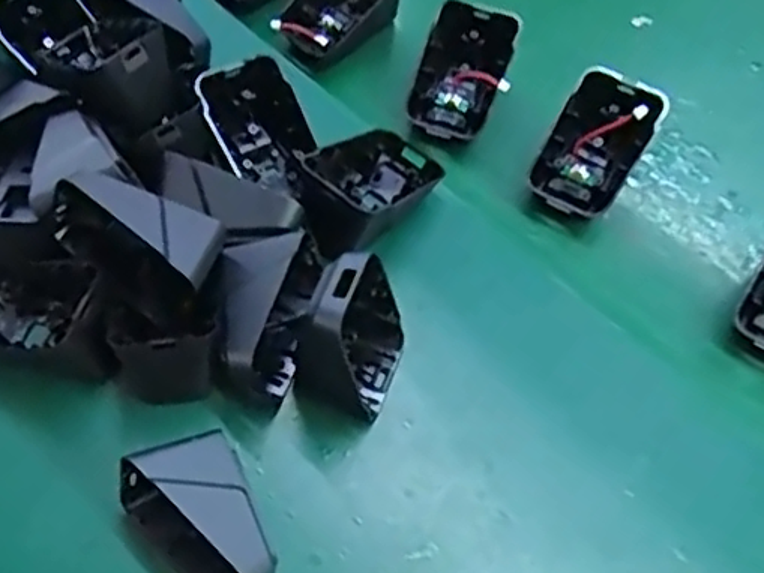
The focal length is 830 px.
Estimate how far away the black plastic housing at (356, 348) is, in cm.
33.0
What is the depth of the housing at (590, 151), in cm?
40.3
